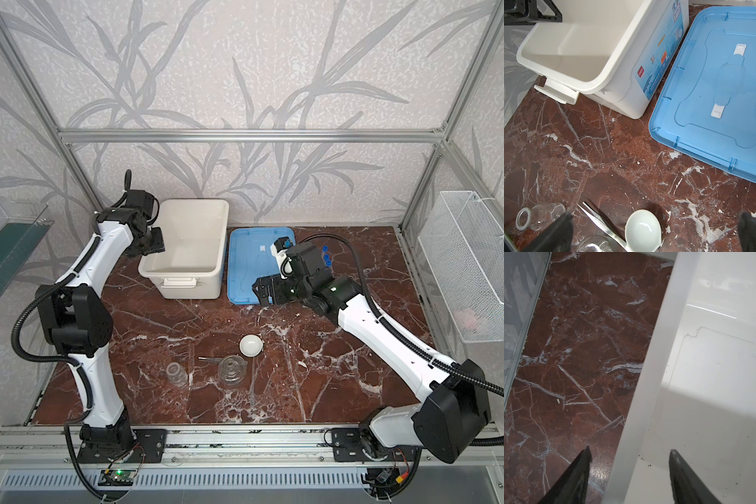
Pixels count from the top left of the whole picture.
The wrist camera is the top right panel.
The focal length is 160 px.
Query: Say how far the tub at (625,99) is from the spot at (583,170). Tell me briefly.
Result: Estimated: 0.204 metres.
Query: farther from camera: the tub at (625,99) or the spot at (583,170)? Answer in a sentence.
Result: I'd go with the spot at (583,170).
Query: how far away is the spot at (592,106) from the camera in this shot
Answer in a sentence.
Result: I'd estimate 0.462 metres.
Query: At what distance from the camera does the spot at (514,141) appear? Answer in a sentence.
Result: It's roughly 0.554 metres from the lens.
Query: Is the spot at (694,238) less than 0.5 metres out from the lens? Write 1 for yes and 0 for no.
Result: 1
Query: From this vantage point, how far off is the spot at (627,63)? Tell me briefly.
Result: Estimated at 0.259 metres.
